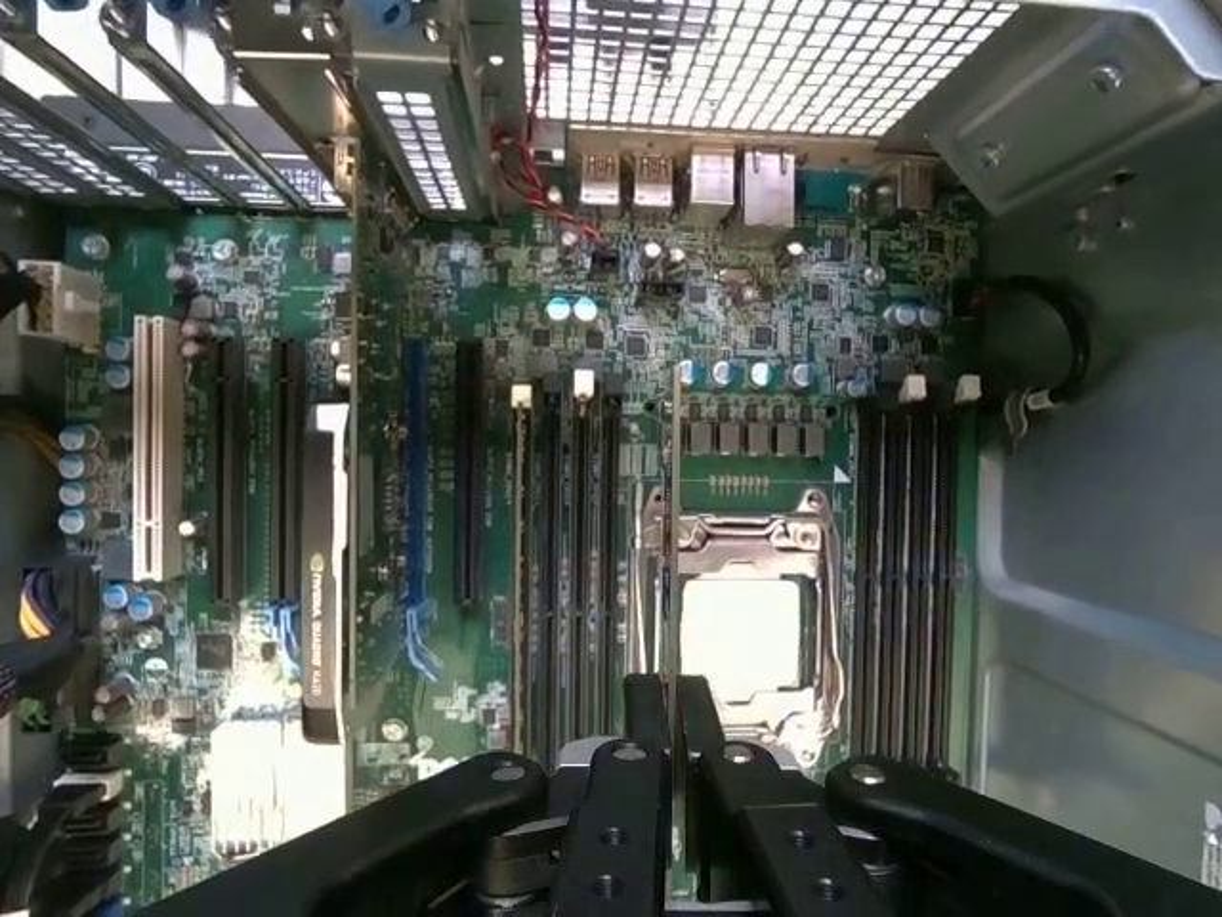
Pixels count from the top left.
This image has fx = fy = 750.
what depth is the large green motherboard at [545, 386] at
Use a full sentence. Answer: The large green motherboard at [545, 386] appears at a camera distance of 9.6 inches.
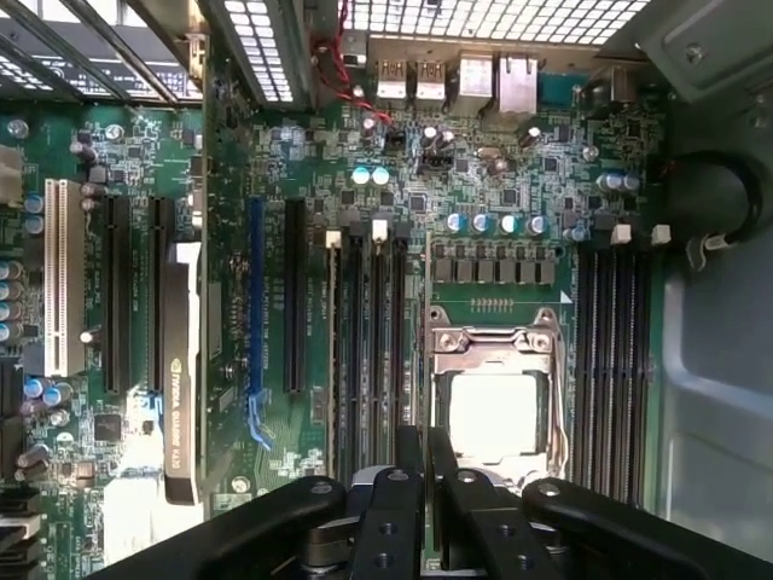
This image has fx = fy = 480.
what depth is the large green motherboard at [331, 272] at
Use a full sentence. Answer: The large green motherboard at [331, 272] appears at a camera distance of 7.7 inches.
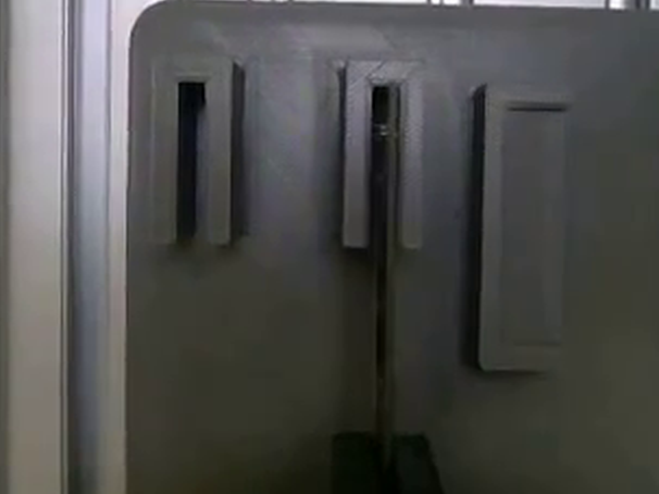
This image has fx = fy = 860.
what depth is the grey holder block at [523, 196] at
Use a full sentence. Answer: The grey holder block at [523, 196] appears at a camera distance of 7.0 inches.
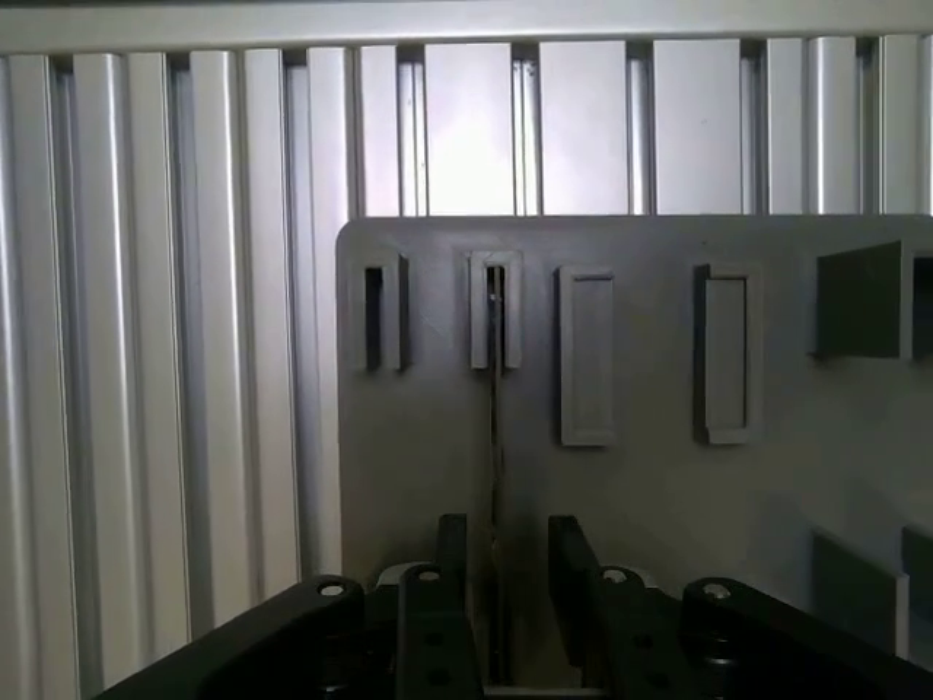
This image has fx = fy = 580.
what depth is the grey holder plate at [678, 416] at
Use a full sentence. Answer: The grey holder plate at [678, 416] appears at a camera distance of 7.6 inches.
